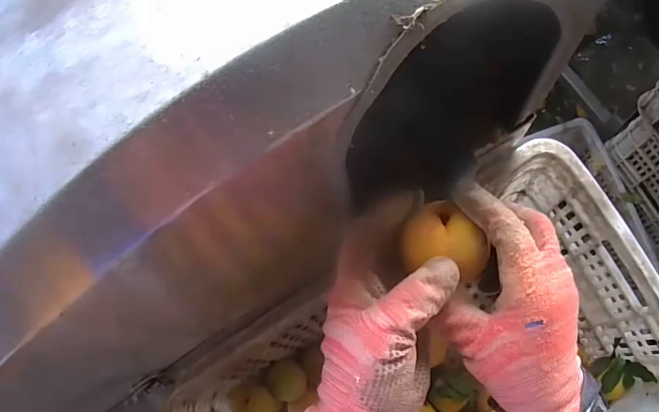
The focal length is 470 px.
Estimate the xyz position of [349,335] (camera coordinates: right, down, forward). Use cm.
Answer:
(1.1, 6.9, 24.3)

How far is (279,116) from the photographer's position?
0.201 meters

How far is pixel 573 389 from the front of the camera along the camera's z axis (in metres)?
0.237

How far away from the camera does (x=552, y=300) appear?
8.97 inches

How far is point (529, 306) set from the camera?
22.9cm

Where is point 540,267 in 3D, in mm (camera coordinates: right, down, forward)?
(116, 30, 236)

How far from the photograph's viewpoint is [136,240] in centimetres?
19.7

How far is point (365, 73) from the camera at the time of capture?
205 millimetres

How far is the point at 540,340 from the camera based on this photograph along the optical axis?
0.227 meters

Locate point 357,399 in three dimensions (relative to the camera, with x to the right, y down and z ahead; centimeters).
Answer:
(1.5, 10.2, 23.1)

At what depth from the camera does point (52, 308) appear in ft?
0.634

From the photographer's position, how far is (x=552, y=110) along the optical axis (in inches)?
63.40
